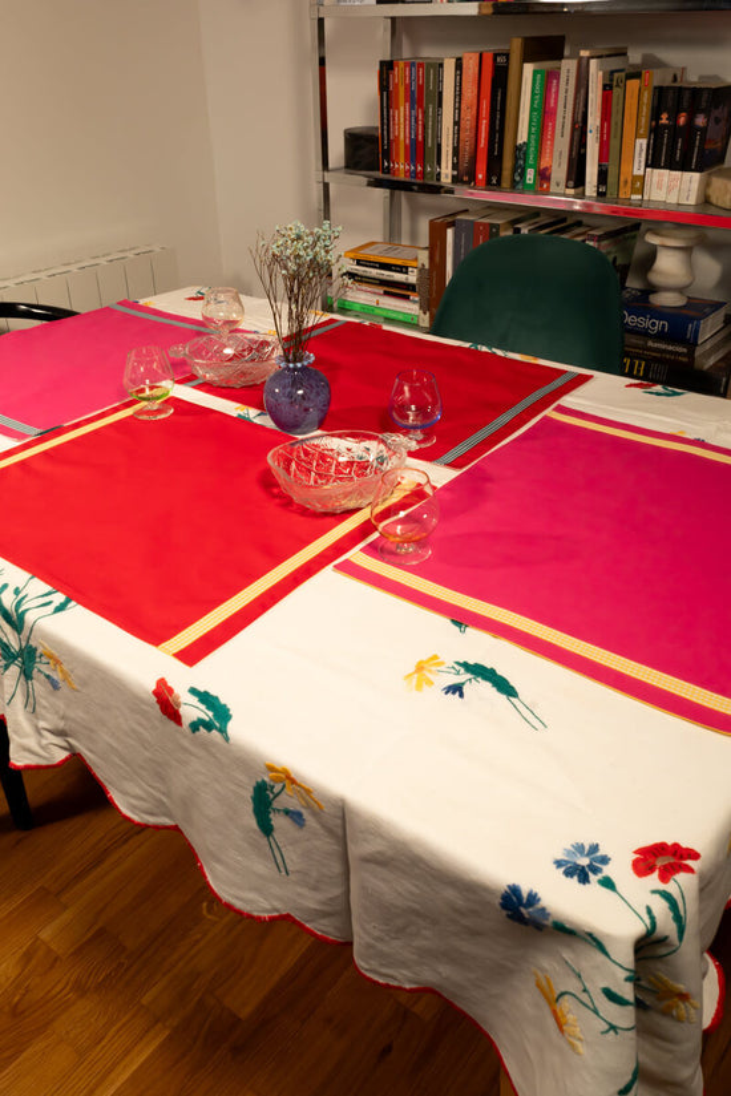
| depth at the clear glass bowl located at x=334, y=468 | 57.0 inches |
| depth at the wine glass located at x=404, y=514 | 52.1 inches |
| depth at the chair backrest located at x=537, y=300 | 77.6 inches |
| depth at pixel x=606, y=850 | 39.6 inches |
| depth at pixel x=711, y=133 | 83.0 inches |
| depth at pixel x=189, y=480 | 56.6 inches |
